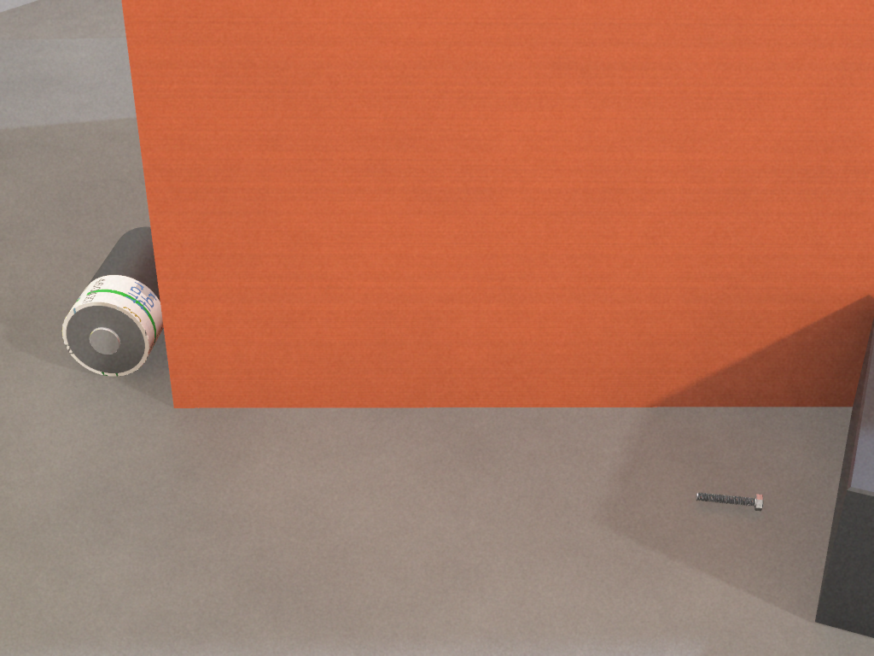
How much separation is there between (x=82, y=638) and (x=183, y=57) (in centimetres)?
17.5

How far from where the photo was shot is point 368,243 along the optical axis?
0.402m

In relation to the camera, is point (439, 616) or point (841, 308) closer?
point (439, 616)

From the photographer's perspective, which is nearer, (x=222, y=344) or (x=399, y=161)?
(x=399, y=161)

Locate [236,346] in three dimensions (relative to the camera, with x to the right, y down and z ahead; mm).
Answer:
(-71, 6, 422)

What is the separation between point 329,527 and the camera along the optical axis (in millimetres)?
381

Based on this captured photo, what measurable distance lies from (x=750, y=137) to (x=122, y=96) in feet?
1.422

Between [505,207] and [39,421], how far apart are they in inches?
7.22

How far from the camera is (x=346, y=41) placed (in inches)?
14.38

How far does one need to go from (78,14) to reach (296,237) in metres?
3.632

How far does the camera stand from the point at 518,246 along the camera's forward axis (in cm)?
40.3

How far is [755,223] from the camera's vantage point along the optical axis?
40.0 cm

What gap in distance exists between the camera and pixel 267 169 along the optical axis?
15.24 inches

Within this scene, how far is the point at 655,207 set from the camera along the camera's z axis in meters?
0.397

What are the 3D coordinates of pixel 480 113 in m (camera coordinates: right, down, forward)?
(0.014, -0.068, 0.378)

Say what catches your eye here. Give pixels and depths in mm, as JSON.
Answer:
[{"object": "battery", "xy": [118, 310], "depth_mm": 436}]

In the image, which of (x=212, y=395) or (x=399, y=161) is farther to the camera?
(x=212, y=395)

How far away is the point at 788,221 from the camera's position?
1.313 feet
